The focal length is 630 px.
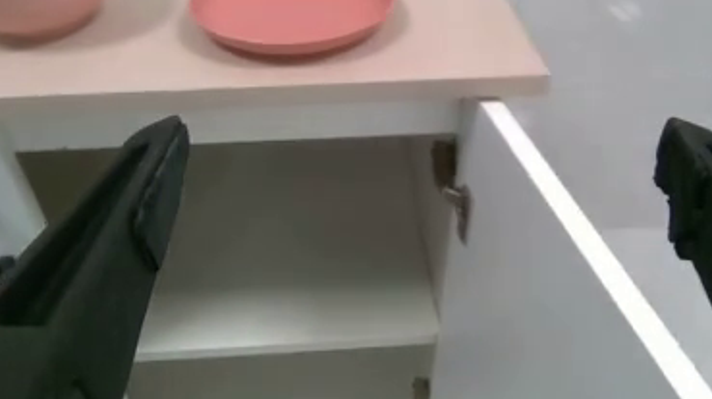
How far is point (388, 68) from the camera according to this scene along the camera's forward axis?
458 mm

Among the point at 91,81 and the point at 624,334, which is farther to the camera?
the point at 91,81

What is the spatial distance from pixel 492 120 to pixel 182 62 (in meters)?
0.237

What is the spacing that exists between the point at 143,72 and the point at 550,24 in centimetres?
83.8

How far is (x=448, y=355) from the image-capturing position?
2.264ft

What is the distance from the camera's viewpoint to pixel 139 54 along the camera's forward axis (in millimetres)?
483

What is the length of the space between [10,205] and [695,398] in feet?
1.701

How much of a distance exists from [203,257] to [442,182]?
37.0 cm

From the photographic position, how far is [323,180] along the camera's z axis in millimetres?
889

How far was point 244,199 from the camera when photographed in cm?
87.2

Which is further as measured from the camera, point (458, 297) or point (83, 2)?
point (458, 297)

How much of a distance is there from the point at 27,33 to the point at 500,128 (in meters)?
0.370

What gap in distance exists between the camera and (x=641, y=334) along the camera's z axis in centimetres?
32.5

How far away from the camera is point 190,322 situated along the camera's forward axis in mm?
738

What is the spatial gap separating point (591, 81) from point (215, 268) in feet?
2.651

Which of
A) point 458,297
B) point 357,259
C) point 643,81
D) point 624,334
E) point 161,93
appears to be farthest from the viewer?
point 643,81

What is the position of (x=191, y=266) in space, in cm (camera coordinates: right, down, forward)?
(-20.5, 8.4, 79.4)

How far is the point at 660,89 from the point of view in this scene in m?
1.206

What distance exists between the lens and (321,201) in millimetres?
862

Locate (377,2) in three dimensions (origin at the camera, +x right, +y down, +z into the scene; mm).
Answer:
(17, -164, 514)

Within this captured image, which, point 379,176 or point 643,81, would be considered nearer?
point 379,176

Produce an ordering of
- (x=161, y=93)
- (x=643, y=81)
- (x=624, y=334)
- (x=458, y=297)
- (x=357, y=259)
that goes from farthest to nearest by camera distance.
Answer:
(x=643, y=81) → (x=357, y=259) → (x=458, y=297) → (x=161, y=93) → (x=624, y=334)

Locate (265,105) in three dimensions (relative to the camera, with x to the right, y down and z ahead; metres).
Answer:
(-0.066, -0.068, 0.454)
